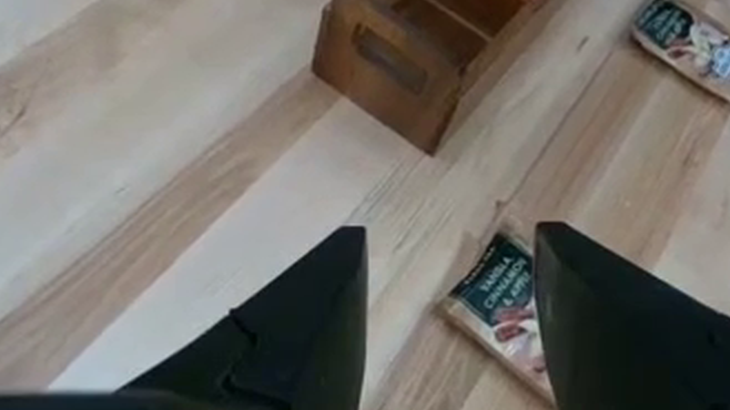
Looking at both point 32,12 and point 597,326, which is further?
point 32,12

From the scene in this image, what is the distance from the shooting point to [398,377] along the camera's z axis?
0.302m

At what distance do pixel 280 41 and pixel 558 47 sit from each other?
0.161 metres

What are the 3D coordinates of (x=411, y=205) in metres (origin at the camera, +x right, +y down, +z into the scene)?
(0.022, -0.001, 0.342)

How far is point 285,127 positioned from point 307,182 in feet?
0.107

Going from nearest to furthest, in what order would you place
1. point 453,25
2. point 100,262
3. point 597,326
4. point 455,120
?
1. point 597,326
2. point 100,262
3. point 455,120
4. point 453,25

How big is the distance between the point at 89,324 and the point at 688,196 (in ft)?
0.970

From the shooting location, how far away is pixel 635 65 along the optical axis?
0.415 metres

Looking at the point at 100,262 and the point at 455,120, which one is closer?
the point at 100,262

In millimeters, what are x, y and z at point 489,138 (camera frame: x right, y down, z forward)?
(64, -35, 369)

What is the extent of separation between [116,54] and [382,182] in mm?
146

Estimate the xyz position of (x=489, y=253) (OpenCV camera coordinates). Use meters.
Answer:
(0.058, 0.022, 0.334)

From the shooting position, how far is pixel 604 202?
0.362 m

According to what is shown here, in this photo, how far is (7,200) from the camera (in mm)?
308

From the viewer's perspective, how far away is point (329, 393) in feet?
0.255

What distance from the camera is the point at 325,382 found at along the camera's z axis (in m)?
0.075

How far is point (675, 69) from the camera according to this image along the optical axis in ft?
1.365

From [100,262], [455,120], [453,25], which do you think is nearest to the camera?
[100,262]

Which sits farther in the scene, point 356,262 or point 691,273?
point 691,273

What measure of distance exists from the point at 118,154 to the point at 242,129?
5.7cm

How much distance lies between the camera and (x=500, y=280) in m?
0.327

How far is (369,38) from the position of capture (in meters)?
0.327

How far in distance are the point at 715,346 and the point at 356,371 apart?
4.4 centimetres
